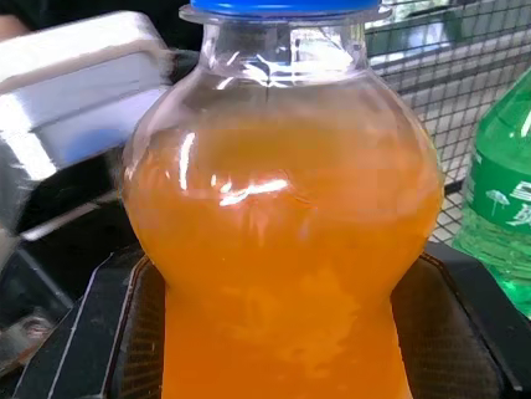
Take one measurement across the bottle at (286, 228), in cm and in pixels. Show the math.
Physical span ≈ 4.9 cm
Edge pixels: (134, 228), (431, 228)
Apparent span = 431 − 134 = 297 px
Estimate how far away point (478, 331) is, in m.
0.07
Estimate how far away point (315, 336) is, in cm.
8.2
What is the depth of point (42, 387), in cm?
6.1
